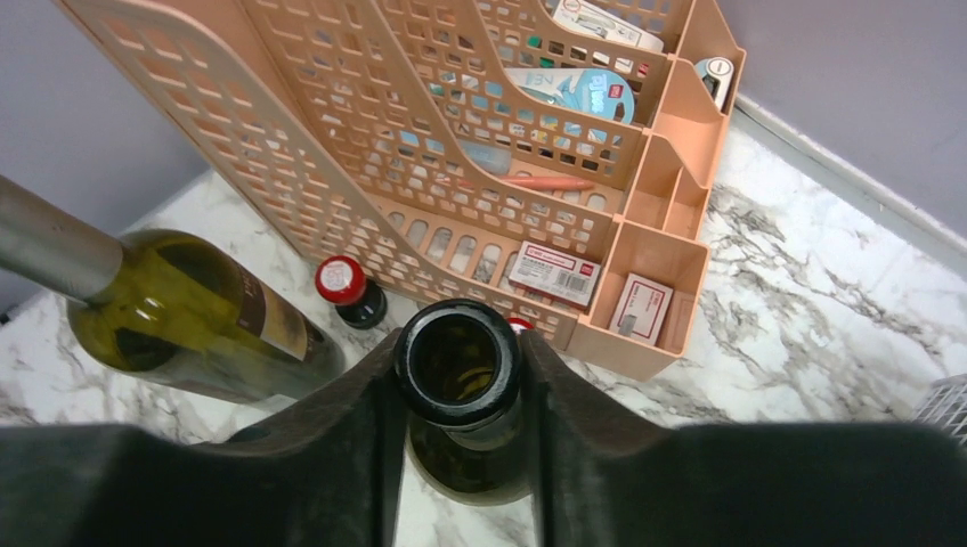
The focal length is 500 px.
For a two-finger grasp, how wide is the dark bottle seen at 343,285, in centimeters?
3.1
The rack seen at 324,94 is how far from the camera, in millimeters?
342
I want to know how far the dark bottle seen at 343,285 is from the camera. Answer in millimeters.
354
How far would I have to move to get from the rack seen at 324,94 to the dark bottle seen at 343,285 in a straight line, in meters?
0.134
